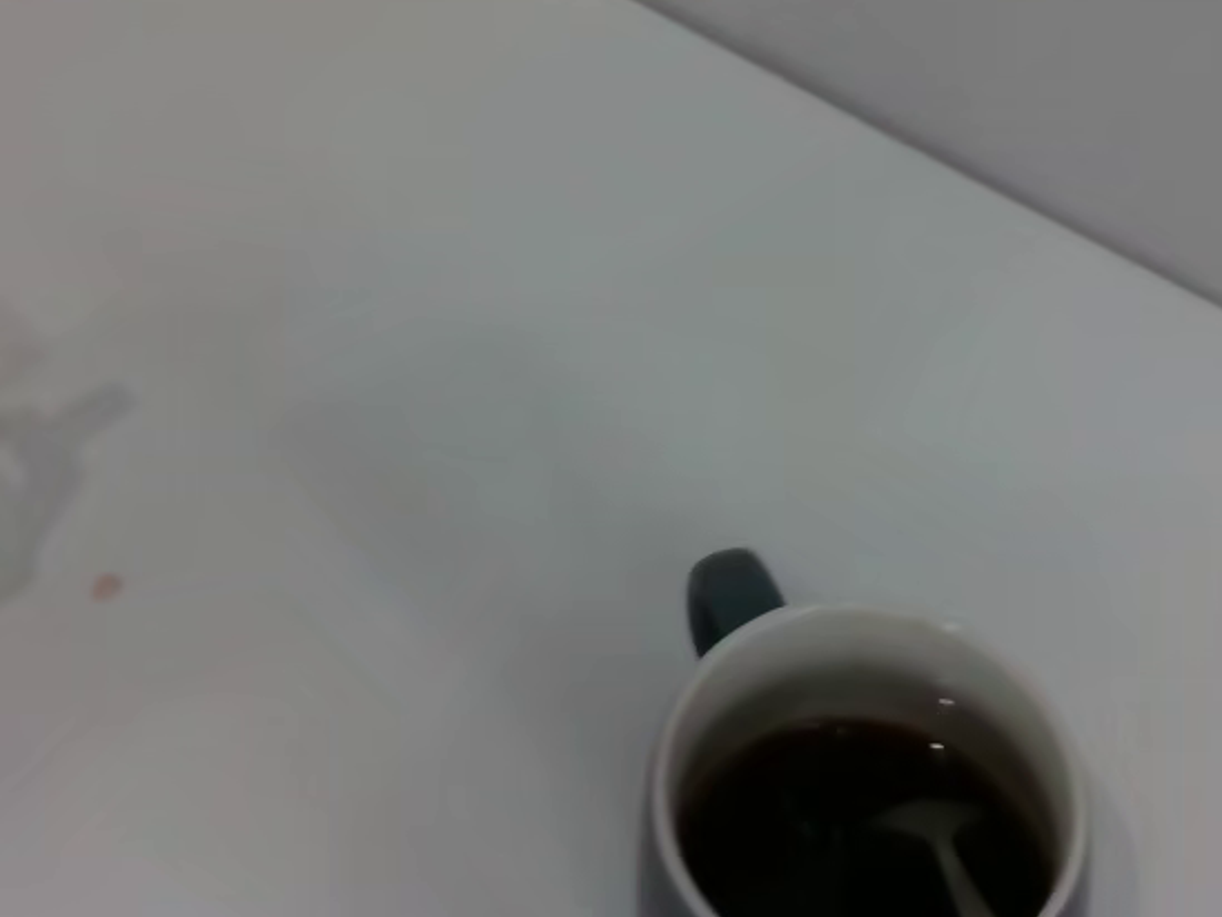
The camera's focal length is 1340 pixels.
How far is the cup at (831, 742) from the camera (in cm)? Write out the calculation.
True size ≈ 8.0 cm
Edges: (662, 742), (1060, 742)
Size in the image = 1060 - 662 = 398 px
Depth = focal length · true size / size in the image = 1340 · 8.0 / 398 = 26.9 cm
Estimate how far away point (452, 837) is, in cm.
33.1
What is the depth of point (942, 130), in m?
0.495
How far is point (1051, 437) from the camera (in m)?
0.413
